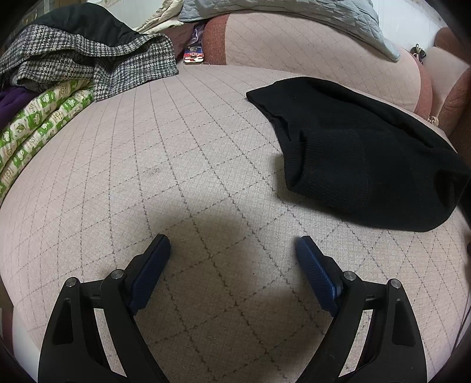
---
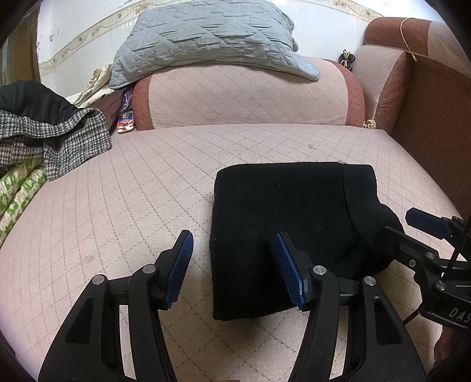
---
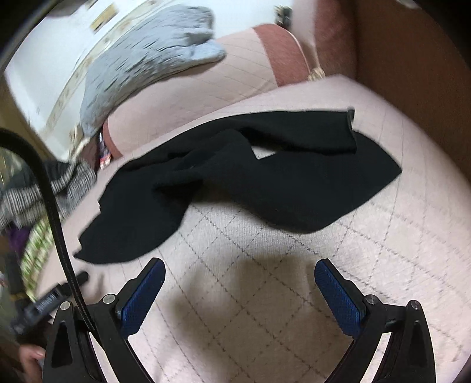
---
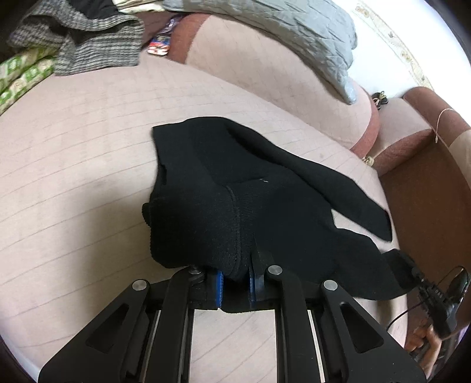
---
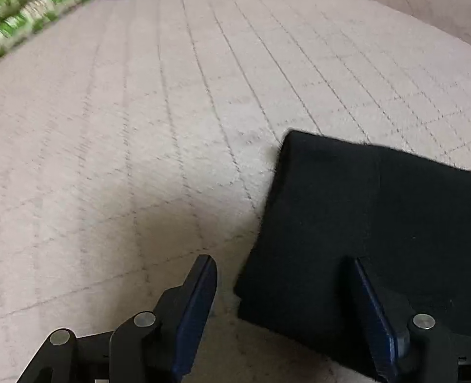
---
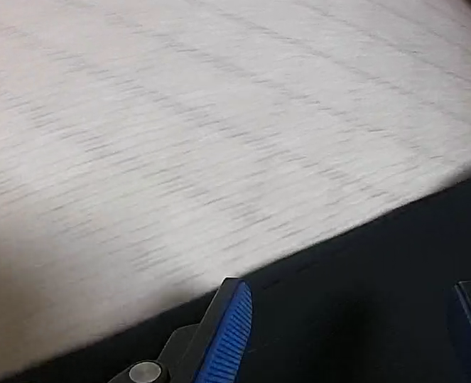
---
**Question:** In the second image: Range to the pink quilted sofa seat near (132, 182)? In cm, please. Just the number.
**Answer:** 28.6

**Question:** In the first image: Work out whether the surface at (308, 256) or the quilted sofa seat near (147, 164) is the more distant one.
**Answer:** quilted sofa seat near (147, 164)

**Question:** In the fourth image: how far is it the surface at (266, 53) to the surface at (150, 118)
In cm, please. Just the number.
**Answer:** 38.5

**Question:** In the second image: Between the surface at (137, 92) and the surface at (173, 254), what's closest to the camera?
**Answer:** surface at (173, 254)

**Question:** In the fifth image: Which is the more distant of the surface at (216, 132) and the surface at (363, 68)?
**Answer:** surface at (363, 68)

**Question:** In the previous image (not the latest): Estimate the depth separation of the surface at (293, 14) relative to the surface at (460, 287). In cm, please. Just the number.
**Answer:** 20.9

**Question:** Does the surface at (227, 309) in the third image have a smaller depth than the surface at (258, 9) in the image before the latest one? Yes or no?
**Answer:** yes

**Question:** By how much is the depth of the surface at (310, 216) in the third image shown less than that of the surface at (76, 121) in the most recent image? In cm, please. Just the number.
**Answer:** 3.6

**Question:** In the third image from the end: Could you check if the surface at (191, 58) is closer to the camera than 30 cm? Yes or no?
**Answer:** no

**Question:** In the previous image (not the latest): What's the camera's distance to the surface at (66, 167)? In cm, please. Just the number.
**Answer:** 18.3

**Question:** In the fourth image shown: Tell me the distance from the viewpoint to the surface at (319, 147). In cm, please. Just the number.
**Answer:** 41.5

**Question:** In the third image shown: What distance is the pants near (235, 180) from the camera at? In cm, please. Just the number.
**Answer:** 15.8

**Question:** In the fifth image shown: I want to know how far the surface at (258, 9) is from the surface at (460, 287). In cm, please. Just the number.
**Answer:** 36.1

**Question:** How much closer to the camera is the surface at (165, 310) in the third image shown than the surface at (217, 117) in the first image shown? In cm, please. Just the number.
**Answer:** 5.7

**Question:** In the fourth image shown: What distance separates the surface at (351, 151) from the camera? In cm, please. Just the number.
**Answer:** 54.1

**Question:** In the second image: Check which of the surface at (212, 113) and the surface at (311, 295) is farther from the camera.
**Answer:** surface at (212, 113)

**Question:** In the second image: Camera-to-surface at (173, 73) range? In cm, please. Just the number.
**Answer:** 44.7

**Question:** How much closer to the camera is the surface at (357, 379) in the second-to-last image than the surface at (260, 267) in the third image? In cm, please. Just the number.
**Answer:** 3.5

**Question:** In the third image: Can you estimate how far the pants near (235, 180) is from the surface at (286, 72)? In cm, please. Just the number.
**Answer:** 40.3

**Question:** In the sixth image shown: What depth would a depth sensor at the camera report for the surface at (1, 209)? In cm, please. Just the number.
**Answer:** 15.9

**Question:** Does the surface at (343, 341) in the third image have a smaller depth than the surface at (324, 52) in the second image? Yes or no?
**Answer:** yes

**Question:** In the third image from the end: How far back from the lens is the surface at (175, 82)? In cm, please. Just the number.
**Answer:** 32.8

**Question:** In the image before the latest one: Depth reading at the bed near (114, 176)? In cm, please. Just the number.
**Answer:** 17.9

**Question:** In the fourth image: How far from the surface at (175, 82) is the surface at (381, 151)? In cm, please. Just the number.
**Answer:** 73.4

